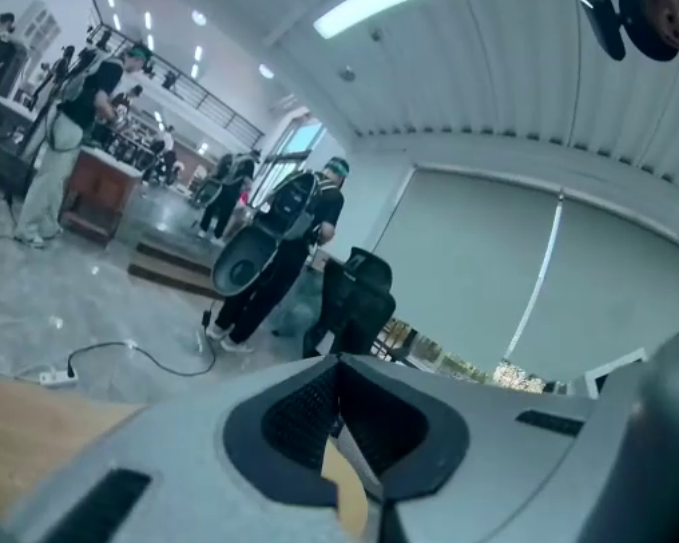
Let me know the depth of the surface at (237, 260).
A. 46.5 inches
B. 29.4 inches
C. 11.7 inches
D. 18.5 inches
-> A. 46.5 inches
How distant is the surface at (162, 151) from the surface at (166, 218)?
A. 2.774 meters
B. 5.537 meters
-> A. 2.774 meters
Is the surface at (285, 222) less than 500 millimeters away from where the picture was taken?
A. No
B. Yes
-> A. No
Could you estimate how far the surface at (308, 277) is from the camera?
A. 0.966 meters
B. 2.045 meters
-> B. 2.045 meters
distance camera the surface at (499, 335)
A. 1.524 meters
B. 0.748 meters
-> A. 1.524 meters
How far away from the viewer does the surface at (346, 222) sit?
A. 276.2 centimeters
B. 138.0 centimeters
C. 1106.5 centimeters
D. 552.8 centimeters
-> A. 276.2 centimeters
